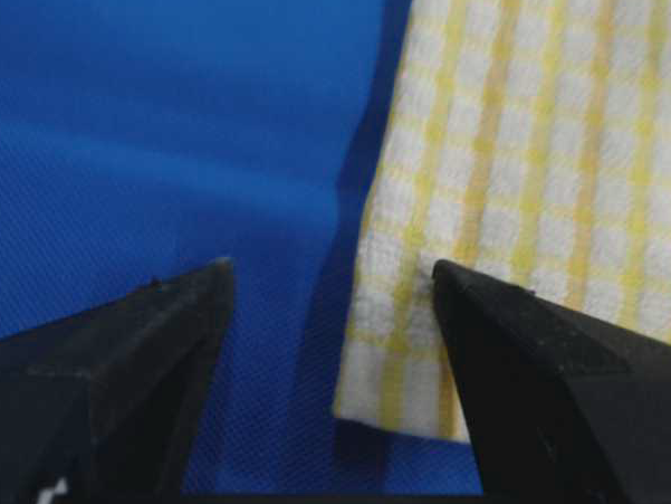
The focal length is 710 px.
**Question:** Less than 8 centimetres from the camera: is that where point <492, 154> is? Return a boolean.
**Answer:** false

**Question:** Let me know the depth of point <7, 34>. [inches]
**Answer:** approx. 6.3 inches

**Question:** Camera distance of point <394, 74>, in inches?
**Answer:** approx. 6.8 inches

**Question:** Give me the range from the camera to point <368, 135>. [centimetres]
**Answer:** approx. 17.0 centimetres

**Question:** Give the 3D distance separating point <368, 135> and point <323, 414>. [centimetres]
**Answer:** approx. 6.6 centimetres

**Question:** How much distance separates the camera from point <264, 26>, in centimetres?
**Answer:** approx. 17.1 centimetres

